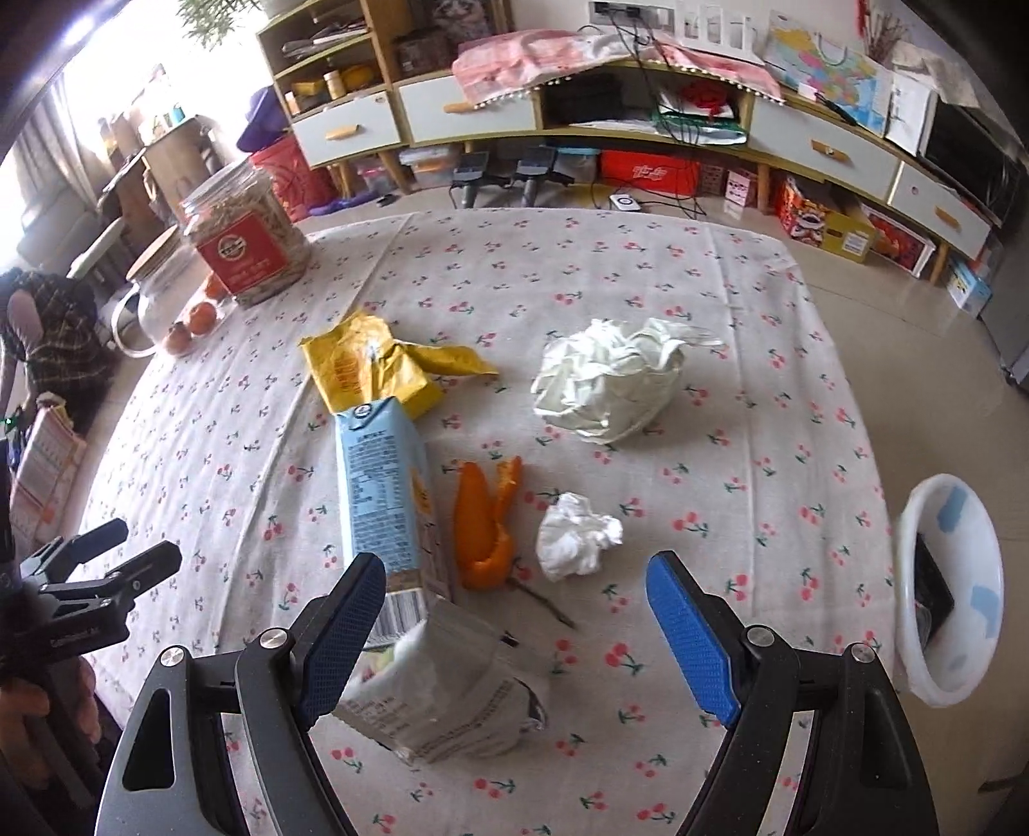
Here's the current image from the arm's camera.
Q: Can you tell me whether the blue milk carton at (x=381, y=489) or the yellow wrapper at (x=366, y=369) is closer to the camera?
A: The blue milk carton sits closer.
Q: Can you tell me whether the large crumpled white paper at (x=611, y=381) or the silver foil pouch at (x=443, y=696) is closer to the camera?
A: The silver foil pouch sits closer.
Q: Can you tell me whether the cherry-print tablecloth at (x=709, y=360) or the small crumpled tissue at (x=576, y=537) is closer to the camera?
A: The small crumpled tissue sits closer.
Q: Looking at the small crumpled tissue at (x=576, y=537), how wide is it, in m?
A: I'd estimate 0.035 m.
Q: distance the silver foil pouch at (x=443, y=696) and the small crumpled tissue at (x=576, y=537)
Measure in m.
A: Close to 0.091 m.
